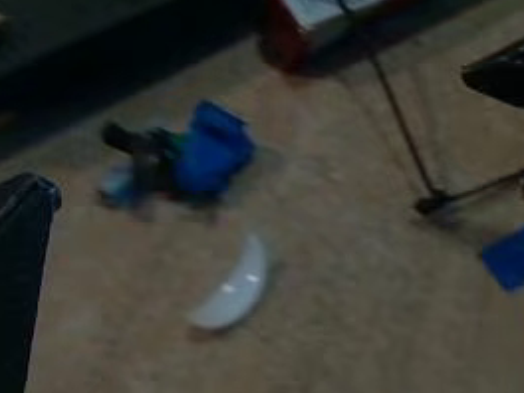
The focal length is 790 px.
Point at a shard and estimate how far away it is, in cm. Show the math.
Position in the image: (233, 282)
Edge pixels: (207, 333), (269, 248)
Size in the image = √((269 - 207)² + (333 - 248)²) = 105 px
Actual size ≈ 3.6 cm
Distance from the camera = focal length × actual size / size in the image = 790 × 3.6 / 105 = 27.1 cm
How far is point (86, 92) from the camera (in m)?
0.346
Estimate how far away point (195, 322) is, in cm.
25.0
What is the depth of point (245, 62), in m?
0.347
